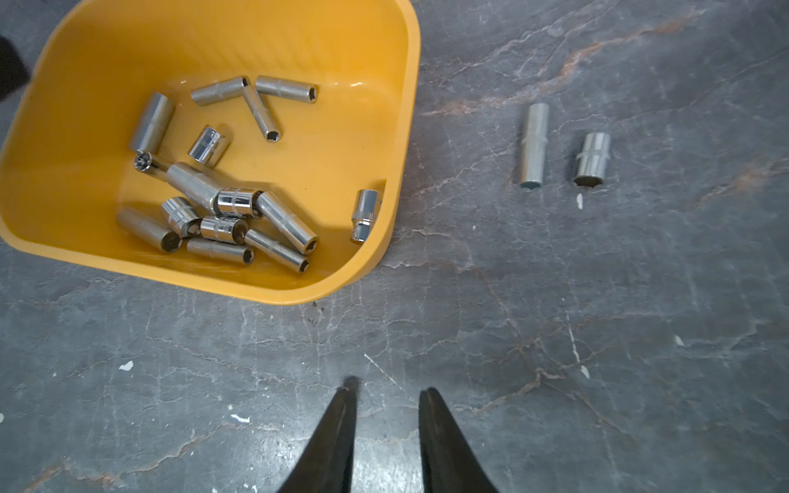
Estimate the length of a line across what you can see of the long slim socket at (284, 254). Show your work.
Actual size ≈ 4.8 cm
Endpoints: (245, 234), (307, 267)
Apparent size = √((307 - 245)² + (267 - 234)²) = 70 px
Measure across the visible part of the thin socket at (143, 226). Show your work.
Actual size ≈ 5.1 cm
Endpoints: (119, 212), (178, 247)
Apparent size = √((178 - 119)² + (247 - 212)²) = 69 px
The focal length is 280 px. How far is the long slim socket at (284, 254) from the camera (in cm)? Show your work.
Distance = focal length · actual size / apparent size = 280 · 4.8 / 70 = 19.2 cm
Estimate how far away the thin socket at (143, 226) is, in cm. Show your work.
Distance = focal length · actual size / apparent size = 280 · 5.1 / 69 = 20.7 cm
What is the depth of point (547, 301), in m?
0.16
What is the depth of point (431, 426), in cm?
7.5
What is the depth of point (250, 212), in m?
0.18
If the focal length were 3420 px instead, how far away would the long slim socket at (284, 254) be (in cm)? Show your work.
Distance = focal length · actual size / apparent size = 3420 · 4.8 / 70 = 234.5 cm
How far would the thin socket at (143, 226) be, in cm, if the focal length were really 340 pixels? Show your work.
Distance = focal length · actual size / apparent size = 340 · 5.1 / 69 = 25.1 cm
